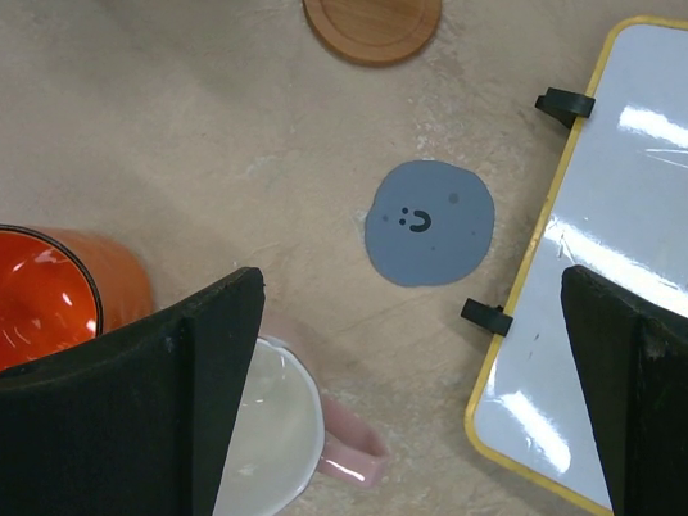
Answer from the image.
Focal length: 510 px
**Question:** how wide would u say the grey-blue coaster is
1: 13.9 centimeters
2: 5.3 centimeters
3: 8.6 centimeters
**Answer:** 3

